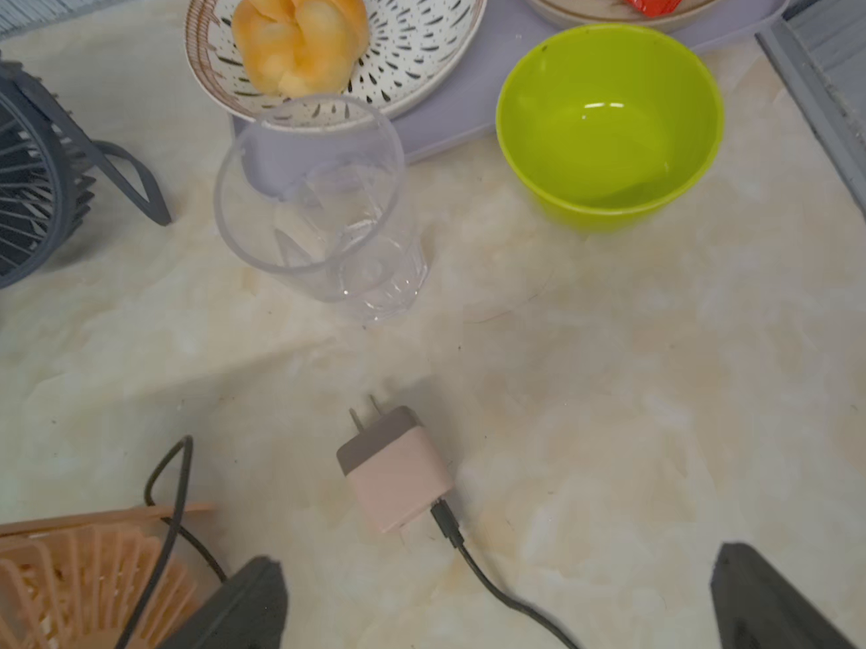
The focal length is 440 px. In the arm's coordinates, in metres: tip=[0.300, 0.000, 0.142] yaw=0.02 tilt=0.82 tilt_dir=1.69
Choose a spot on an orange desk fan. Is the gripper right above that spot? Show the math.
Orange desk fan: at (21, 596)
Where the gripper would land: (510, 520)
Offset right in the picture ≈ -0.139 m
Offset up in the picture ≈ -0.014 m
Picture right, in the arm's axes = (cos(yaw), sin(yaw)) = (cos(0.02), sin(0.02)) = (1.000, 0.020)
Picture up, in the arm's axes = (-sin(yaw), cos(yaw)) = (-0.020, 1.000)
Move = offset right * picture right + offset up * picture up = -0.139 * (1.000, 0.020) + (-0.014) * (-0.020, 1.000) = (-0.139, -0.017) m
Goal = tip + move = (0.300, 0.000) + (-0.139, -0.017) = (0.161, -0.017) m
Length of the move = sqrt((-0.139)^2 + (-0.017)^2) = 0.140 m
Lined up (within 0.02 m)? 0.140 >= 0.02, so no
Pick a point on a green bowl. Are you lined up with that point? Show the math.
Green bowl: at (608, 125)
Where the gripper would land: (510, 520)
Offset right in the picture ≈ 0.064 m
Offset up in the picture ≈ 0.209 m
Picture right, in the arm's axes = (cos(yaw), sin(yaw)) = (cos(0.02), sin(0.02)) = (1.000, 0.020)
Picture up, in the arm's axes = (-sin(yaw), cos(yaw)) = (-0.020, 1.000)
Move = offset right * picture right + offset up * picture up = 0.064 * (1.000, 0.020) + 0.209 * (-0.020, 1.000) = (0.060, 0.210) m
Goal = tip + move = (0.300, 0.000) + (0.060, 0.210) = (0.360, 0.210) m
Length of the move = sqrt(0.060^2 + 0.210^2) = 0.218 m
Lined up (within 0.02 m)? 0.218 >= 0.02, so no
